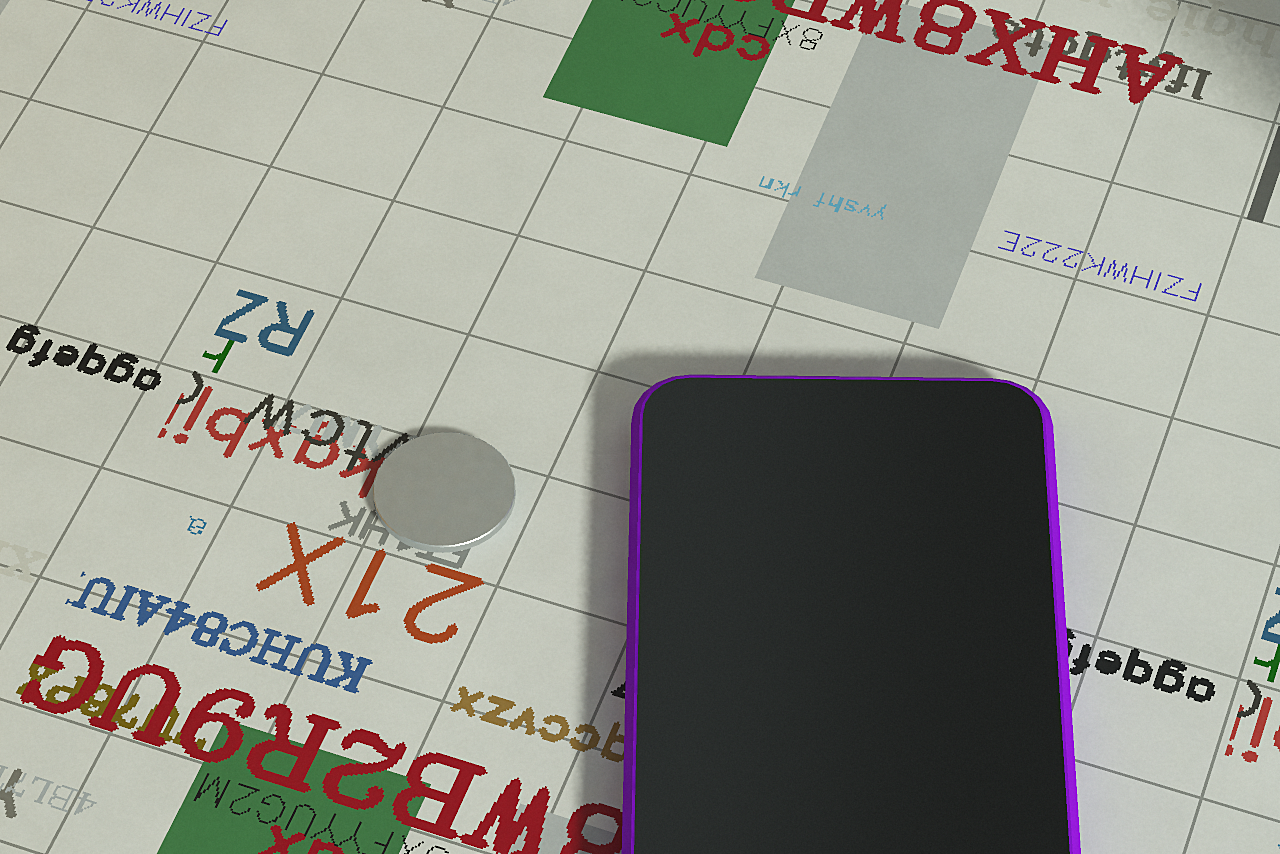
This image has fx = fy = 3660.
Euclidean distance point (397, 492) to the coin located at (444, 492):
8 millimeters.
depth of point (707, 592):
610 millimeters.
the coin located at (444, 492) depth:
630 millimeters.
point (340, 571) z distance from camera:
623 millimeters.
camera depth of point (22, 724):
604 millimeters.
